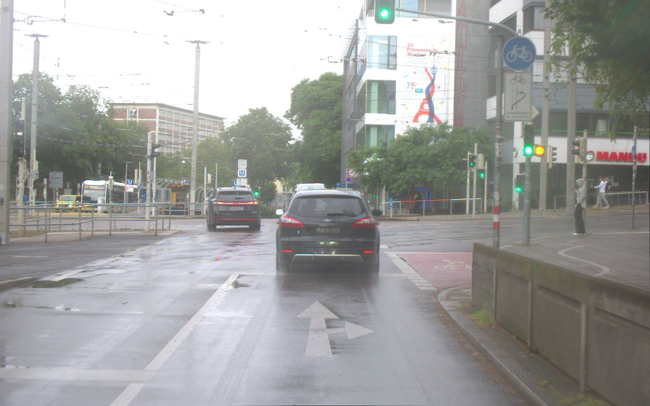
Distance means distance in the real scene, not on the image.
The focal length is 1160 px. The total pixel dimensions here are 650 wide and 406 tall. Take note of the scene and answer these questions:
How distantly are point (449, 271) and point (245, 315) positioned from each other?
8.30 metres

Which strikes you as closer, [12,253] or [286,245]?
[286,245]

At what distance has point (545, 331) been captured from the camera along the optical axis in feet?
32.3

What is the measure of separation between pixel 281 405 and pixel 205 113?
222ft

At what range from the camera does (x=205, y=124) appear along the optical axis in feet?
246

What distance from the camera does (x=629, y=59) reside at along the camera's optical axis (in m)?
14.0

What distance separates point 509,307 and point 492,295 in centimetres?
150

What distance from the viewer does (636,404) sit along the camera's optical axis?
696cm

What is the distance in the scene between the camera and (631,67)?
16.3 metres

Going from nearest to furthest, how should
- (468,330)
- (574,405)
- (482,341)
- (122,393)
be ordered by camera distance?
(574,405) → (122,393) → (482,341) → (468,330)

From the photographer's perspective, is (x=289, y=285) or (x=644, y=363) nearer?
(x=644, y=363)

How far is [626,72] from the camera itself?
14.6m

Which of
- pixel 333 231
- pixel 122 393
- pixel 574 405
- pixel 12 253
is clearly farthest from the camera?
pixel 12 253

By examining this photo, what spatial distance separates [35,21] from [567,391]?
23556 mm

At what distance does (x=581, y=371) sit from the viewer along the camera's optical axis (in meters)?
8.50

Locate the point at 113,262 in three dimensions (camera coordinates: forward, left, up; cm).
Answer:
(2214, 399, -120)

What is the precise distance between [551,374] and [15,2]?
911 inches

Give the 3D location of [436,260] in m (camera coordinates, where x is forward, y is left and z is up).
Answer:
(23.68, -2.33, -1.25)

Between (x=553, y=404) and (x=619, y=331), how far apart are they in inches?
27.1

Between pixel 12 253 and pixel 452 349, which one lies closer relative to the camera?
pixel 452 349

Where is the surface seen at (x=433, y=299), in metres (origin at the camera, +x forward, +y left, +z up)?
(15.31, -1.47, -1.33)

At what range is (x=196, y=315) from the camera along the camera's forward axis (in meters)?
12.8

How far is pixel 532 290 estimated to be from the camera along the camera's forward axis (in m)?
10.6
